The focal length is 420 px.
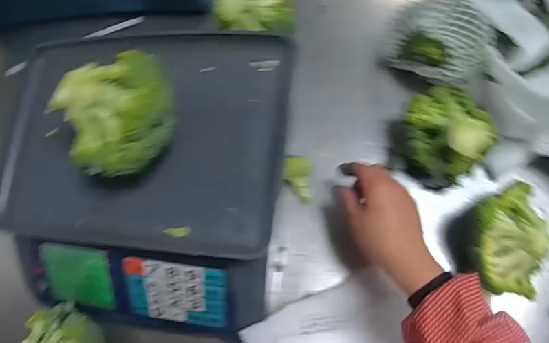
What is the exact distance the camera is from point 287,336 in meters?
0.412

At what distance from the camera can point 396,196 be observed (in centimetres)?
40.5

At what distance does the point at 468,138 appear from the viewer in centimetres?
42.9

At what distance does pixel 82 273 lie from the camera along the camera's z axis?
0.444m

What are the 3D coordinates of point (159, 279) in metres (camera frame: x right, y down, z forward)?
(-0.123, 0.113, 0.426)

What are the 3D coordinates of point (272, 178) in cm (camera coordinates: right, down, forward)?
(-0.2, 0.7, 39.6)

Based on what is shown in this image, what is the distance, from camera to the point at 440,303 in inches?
12.57

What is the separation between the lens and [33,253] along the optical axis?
43.5 cm

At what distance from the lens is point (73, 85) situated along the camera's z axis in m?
0.328

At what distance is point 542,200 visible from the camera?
503 millimetres

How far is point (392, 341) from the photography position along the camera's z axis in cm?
41.8
